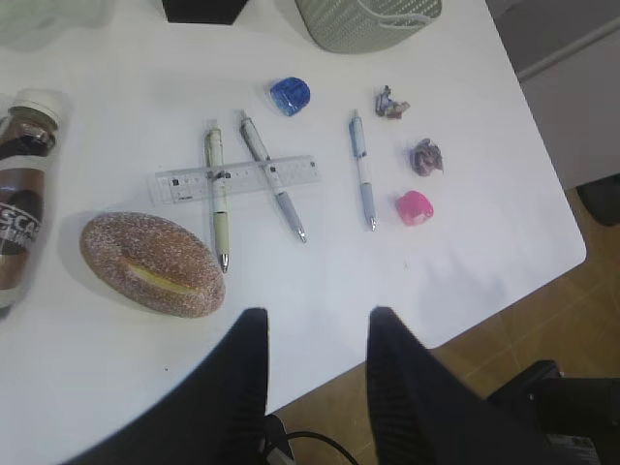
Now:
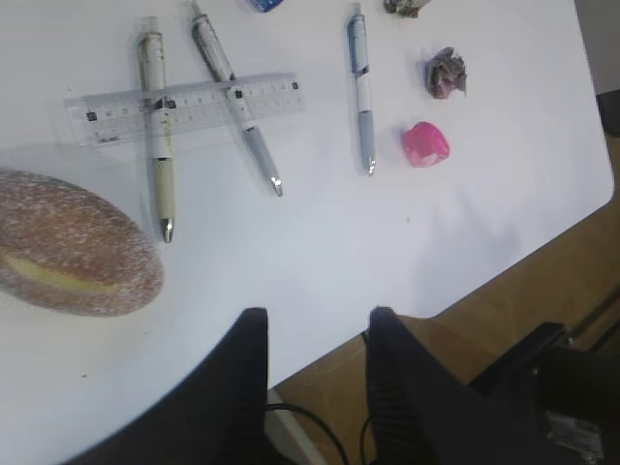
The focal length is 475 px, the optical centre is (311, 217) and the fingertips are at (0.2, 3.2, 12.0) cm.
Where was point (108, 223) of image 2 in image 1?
[194, 244]
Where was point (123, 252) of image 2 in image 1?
[203, 265]
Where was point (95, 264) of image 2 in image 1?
[186, 271]
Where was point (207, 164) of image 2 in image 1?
[251, 217]
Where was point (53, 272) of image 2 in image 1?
[158, 277]
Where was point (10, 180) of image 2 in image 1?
[132, 215]
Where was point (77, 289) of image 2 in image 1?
[173, 288]
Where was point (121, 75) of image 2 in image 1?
[193, 157]
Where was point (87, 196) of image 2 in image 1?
[180, 227]
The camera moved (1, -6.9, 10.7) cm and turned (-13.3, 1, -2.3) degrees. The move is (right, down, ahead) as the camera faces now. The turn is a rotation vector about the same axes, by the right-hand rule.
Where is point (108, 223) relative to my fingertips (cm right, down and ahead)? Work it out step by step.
Match in image 1: (194, 244)
Lens distortion: small
Without the rotation = (194, 244) rotated by (13.3, -1, 2.3) degrees = (185, 128)
Shift in y = 128 - 223 = -95 px
Pixels from centre = 128 - 217 = -89 px
Depth = (focal length · move down - pixels from centre · move ahead) / shift = (475 · (-6.9) - (-89) · 10.7) / (-95) = (-3277.5 - (-952.3)) / (-95) = -2325.2 / (-95) = 24.5 cm
Right of the camera ≈ -10.3 cm
Down from the camera ≈ 0.3 cm
Offset = (right, down, depth) - fingertips = (-10.3, 0.3, 24.5) - (0.2, 3.2, 12.0) = (-10.5, -2.9, 12.5) cm
Between the fingers? no
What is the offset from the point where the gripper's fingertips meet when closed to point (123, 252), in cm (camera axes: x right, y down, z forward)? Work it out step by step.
Match in image 1: (203, 265)
Lens distortion: small
Without the rotation = (203, 265) rotated by (13.3, -1, 2.3) degrees = (194, 150)
Shift in y = 150 - 252 = -102 px
Pixels from centre = 150 - 217 = -67 px
Depth = (focal length · move down - pixels from centre · move ahead) / shift = (475 · (-6.9) - (-67) · 10.7) / (-102) = (-3277.5 - (-716.9)) / (-102) = -2560.6 / (-102) = 25.1 cm
Right of the camera = (x - centre x) · depth / focal length = (123 - 311) · 25.1 / 475 = -9.9 cm
Down from the camera = (y - centre y) · depth / focal length = (252 - 217) · 25.1 / 475 = 1.8 cm
Offset = (right, down, depth) - fingertips = (-9.9, 1.8, 25.1) - (0.2, 3.2, 12.0) = (-10.1, -1.4, 13.1) cm
Between the fingers? no
